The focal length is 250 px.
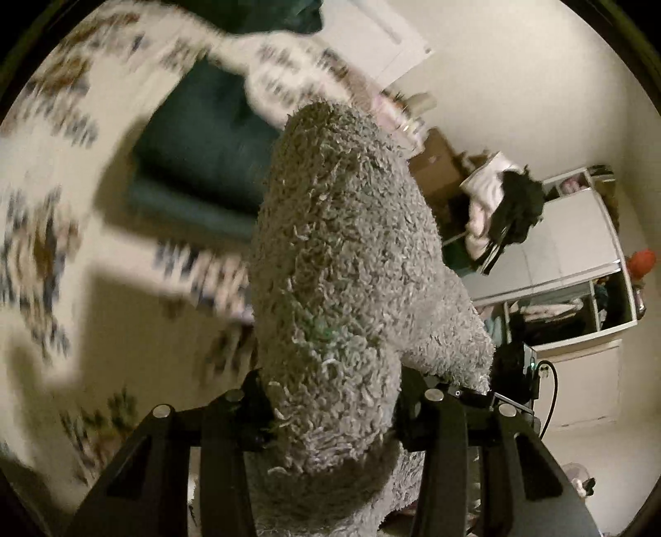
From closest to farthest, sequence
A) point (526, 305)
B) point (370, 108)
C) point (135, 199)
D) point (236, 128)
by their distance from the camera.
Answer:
point (135, 199), point (236, 128), point (370, 108), point (526, 305)

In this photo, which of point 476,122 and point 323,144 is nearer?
point 323,144

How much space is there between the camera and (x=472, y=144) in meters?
1.686

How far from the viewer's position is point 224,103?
0.255 meters

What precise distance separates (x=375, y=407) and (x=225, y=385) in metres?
0.345

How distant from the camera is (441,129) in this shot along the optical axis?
159.7cm

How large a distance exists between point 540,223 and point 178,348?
2.935 metres

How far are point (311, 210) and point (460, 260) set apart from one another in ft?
7.403

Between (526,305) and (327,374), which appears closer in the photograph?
(327,374)

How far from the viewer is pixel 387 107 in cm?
123.3

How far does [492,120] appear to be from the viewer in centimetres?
139.7

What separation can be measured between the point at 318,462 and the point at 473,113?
2.147 meters

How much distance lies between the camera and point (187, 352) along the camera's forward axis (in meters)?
0.311

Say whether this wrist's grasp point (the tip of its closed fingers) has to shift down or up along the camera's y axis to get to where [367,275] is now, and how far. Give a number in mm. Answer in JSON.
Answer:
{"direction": "up", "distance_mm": 37}

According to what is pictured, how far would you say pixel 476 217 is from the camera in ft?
4.757

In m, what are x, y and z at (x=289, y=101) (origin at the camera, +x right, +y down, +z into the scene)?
(-0.126, -0.515, 0.587)

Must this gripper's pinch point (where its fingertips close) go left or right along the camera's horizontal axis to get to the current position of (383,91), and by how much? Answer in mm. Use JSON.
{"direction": "right", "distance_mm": 319}

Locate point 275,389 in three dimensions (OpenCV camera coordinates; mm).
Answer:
(-18, 33, 71)

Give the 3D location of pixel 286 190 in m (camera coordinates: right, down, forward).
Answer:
(-0.017, -0.032, 0.084)

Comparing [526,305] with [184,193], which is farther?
[526,305]

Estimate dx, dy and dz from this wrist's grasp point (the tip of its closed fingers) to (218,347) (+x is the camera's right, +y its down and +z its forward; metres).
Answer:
(-0.174, 0.065, 0.216)

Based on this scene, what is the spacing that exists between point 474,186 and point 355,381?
1.787 metres

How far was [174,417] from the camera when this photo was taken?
6.4 cm

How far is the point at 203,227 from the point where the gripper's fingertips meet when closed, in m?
0.260

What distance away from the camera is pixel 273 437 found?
0.066 metres

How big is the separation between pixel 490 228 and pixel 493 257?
0.286m

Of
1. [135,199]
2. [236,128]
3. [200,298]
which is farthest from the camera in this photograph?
[200,298]
